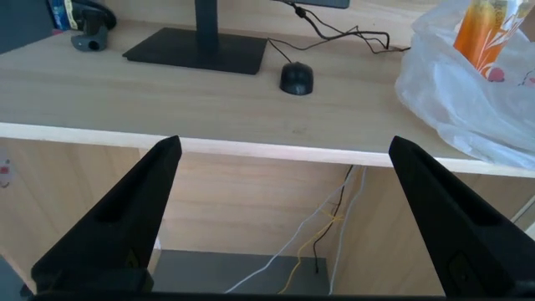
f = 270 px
Turn this picture upside down. Is the black mouse then on the left or right of the orange bottle near 495,17?
right
Looking from the bottom of the picture upward, is the black mouse seen later than the orange bottle near 495,17?
no
Placing cropped thumbnails of the orange bottle near 495,17 and the black mouse side by side in their original left-to-right order, which would be at the right end, the black mouse or the orange bottle near 495,17?
the orange bottle
Scanning the photo bottom row first and moving up, which gets encountered earlier, the black mouse or the orange bottle near 495,17?
the black mouse
